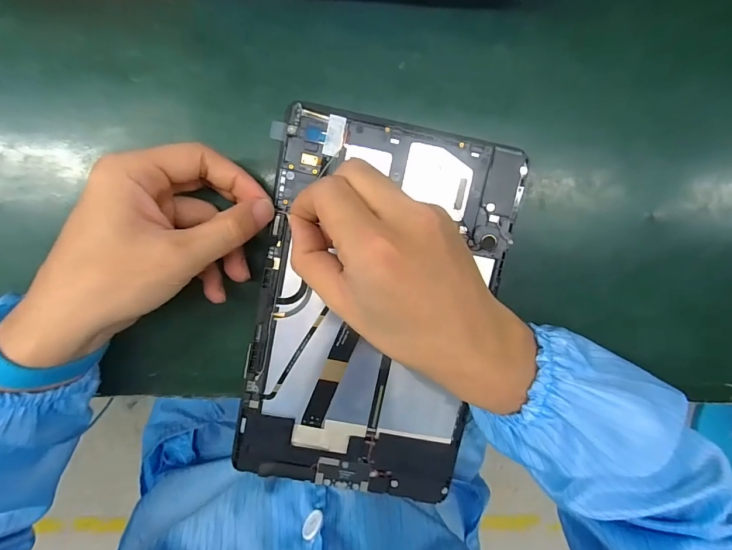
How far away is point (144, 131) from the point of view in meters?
0.253

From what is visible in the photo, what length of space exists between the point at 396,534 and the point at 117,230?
27.5 centimetres

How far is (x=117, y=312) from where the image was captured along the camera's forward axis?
194mm

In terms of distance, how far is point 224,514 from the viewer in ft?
0.982

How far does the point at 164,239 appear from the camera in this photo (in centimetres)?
19.1

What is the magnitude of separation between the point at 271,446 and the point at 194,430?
19.9cm

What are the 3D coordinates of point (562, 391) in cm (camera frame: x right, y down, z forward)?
(10.6, 6.3, 20.3)

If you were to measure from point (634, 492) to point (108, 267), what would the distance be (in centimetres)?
32.6

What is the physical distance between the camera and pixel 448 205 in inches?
9.41

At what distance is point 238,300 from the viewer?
278 millimetres

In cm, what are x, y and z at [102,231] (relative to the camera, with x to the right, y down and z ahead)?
(-12.9, -2.1, 18.8)

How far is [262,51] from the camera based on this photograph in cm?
24.6

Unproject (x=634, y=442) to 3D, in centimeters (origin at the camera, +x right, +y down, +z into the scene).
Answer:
(14.2, 8.9, 19.9)

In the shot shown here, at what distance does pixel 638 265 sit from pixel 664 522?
16.8 cm

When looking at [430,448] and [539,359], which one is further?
[430,448]

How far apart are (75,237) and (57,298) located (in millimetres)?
31

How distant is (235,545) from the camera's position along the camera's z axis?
27.9cm

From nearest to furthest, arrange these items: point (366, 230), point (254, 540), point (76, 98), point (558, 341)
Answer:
point (366, 230), point (558, 341), point (76, 98), point (254, 540)

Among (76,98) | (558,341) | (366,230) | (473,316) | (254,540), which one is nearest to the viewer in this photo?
(366,230)

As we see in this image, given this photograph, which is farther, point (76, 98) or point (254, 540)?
point (254, 540)

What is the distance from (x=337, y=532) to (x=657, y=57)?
40.0 cm

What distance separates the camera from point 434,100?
0.255m

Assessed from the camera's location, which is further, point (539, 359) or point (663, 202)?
point (663, 202)
